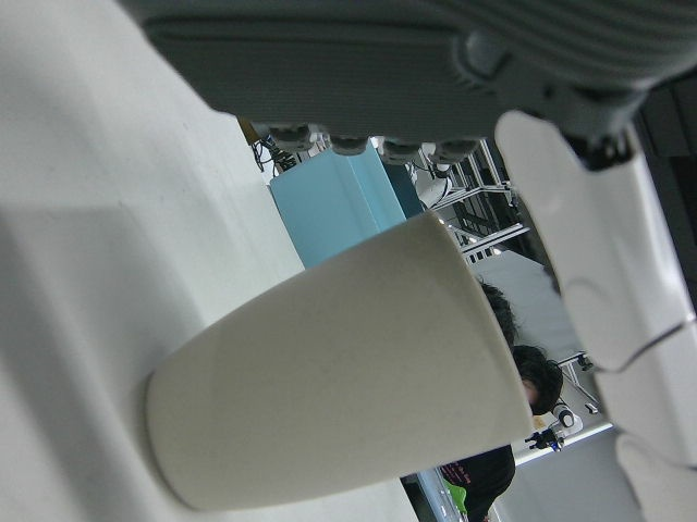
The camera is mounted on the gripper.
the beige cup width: 62 mm.
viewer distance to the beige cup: 129 mm.
